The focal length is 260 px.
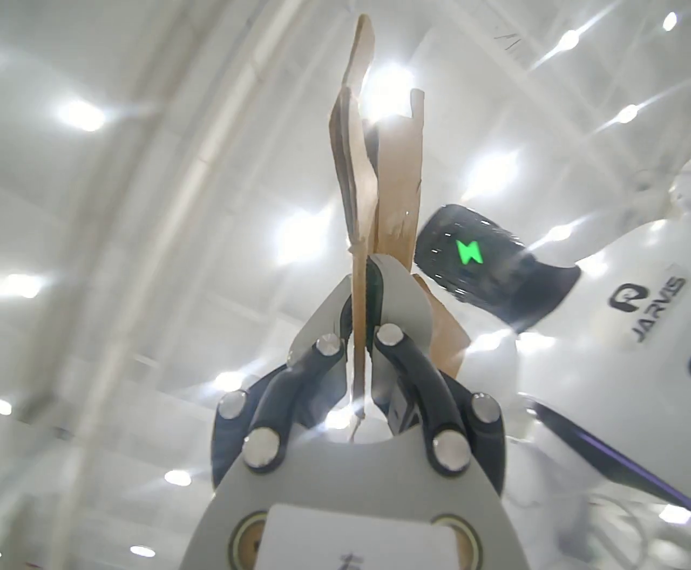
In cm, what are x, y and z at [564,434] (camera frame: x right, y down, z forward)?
(23.0, 18.0, 27.4)

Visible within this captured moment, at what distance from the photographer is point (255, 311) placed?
502.6 centimetres

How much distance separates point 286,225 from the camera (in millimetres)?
4537

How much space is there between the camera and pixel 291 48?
4057 mm

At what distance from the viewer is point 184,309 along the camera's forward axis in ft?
15.967

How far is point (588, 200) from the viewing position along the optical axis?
14.471 feet

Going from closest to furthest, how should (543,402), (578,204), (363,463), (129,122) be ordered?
(363,463) < (543,402) < (129,122) < (578,204)

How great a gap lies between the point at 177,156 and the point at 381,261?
18.065 feet

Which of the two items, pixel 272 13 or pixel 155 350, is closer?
pixel 272 13

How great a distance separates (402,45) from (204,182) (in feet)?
13.121

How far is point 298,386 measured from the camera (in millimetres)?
74

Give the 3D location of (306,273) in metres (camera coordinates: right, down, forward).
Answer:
(-0.878, 0.024, 4.866)

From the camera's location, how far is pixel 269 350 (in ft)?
16.677

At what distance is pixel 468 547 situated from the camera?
0.146 ft

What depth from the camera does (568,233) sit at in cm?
472.3

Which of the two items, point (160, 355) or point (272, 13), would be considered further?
point (160, 355)

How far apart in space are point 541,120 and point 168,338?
7563mm

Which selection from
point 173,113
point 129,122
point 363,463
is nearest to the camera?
point 363,463

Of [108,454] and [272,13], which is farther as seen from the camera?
[108,454]

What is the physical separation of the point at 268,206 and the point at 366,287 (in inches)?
187.10

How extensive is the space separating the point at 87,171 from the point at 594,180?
7855mm

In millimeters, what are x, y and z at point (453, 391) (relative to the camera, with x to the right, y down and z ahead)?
(30, 37, 79)

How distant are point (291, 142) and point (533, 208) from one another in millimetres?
4370
